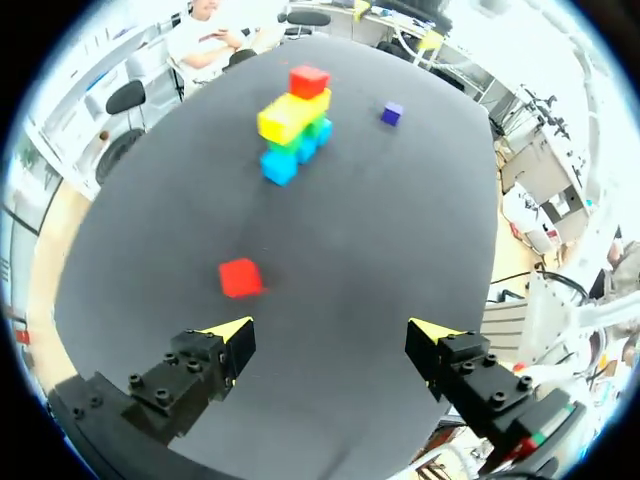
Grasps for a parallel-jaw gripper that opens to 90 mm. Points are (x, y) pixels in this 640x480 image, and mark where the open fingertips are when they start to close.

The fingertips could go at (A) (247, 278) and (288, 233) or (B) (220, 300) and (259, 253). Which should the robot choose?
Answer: B

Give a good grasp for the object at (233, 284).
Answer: [[221, 287], [269, 276]]

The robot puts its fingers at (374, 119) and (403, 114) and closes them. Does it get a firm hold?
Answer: Yes

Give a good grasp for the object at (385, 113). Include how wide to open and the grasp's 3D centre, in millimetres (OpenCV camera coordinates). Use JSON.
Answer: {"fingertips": [[377, 111], [403, 122]], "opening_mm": 52, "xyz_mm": [112, -236, 325]}

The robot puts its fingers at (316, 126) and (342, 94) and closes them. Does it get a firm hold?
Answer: No

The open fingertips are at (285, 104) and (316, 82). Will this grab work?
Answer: Yes

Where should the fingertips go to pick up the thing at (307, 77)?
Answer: [[283, 85], [336, 100]]

